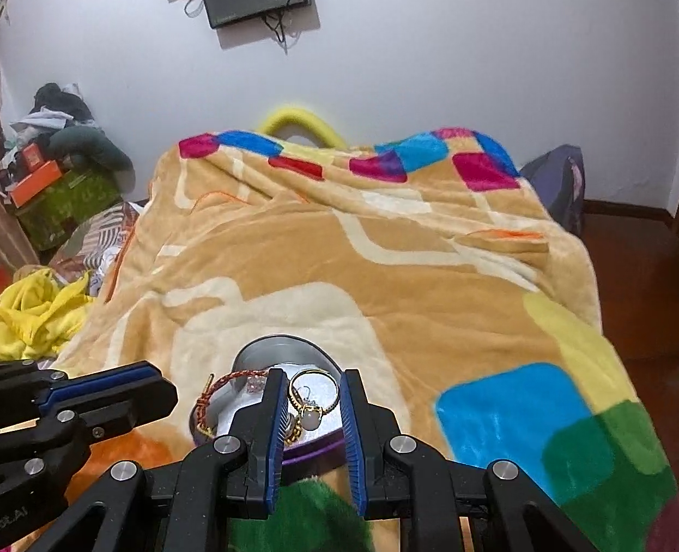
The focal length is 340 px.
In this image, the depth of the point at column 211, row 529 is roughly 0.047 metres.
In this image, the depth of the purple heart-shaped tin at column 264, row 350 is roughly 0.225 metres.
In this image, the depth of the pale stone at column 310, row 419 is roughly 0.181 metres.
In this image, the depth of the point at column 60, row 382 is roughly 0.099 metres.
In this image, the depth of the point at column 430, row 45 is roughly 1.039 metres.
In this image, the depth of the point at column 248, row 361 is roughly 0.219 metres.
